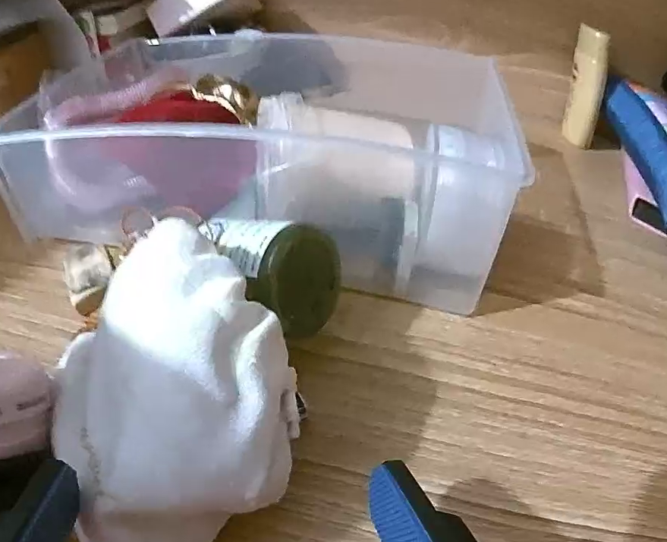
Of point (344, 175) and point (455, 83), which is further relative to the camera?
point (455, 83)

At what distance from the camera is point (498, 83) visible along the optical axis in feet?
0.755

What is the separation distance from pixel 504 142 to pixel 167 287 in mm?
155

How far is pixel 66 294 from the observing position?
0.680 ft

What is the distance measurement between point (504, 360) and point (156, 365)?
142 mm

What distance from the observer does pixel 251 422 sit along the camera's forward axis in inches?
4.22

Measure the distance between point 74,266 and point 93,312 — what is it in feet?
0.099

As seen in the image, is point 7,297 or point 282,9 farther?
point 282,9

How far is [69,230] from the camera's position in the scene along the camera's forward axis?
0.756ft

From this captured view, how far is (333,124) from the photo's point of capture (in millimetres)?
198

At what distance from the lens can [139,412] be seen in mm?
101

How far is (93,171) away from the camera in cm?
19.6

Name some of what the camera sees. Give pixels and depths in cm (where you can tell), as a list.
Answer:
- clear plastic bin (479,270)
- white drawstring pouch (176,407): 10.2 cm
- dark green jar (294,274): 16.0 cm
- small cream bottle (586,88)

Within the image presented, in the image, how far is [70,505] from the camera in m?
0.086

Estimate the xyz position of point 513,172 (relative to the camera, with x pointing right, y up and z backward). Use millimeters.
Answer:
(64, 36, -154)

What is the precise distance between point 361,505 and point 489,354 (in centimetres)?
8.6

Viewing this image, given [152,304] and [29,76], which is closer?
[152,304]

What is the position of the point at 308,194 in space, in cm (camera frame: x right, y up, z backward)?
(-0.9, 3.0, -18.2)
